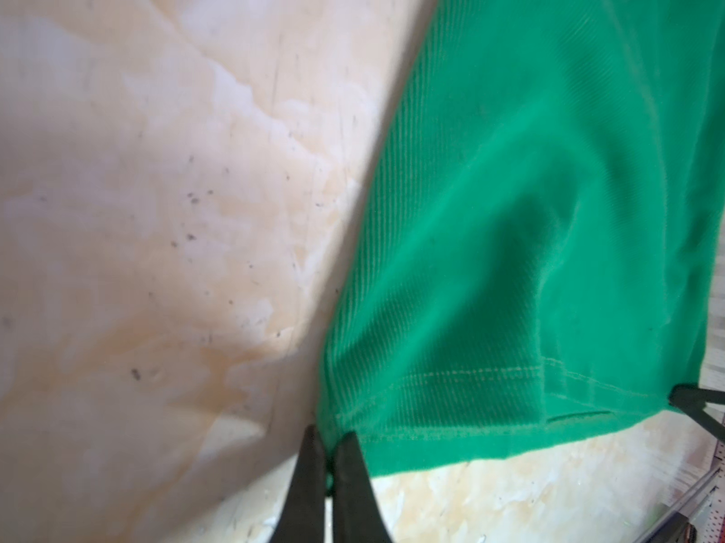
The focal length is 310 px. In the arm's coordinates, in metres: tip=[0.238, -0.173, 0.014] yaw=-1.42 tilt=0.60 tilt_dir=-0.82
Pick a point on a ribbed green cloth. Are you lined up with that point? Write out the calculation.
Ribbed green cloth: pixel (517, 332)
Where the gripper would land if lowered vertically: (317, 433)
Offset right in the picture ≈ 0.069 m
Offset up in the picture ≈ 0.027 m
Picture right, in the arm's axes = (cos(yaw), sin(yaw)) = (cos(-1.42), sin(-1.42)) = (0.150, -0.989)
Picture up, in the arm's axes = (-sin(yaw), cos(yaw)) = (0.989, 0.150)
Move = offset right · picture right + offset up · picture up = 0.069 · (0.150, -0.989) + 0.027 · (0.989, 0.150) = (0.037, -0.064) m
Target = tip + move = (0.238, -0.173) + (0.037, -0.064) = (0.275, -0.237) m
Distance to move = √(0.037² + (-0.064)²) = 0.074 m
Lined up (within 0.02 m)? 0.074 ≥ 0.02, so no
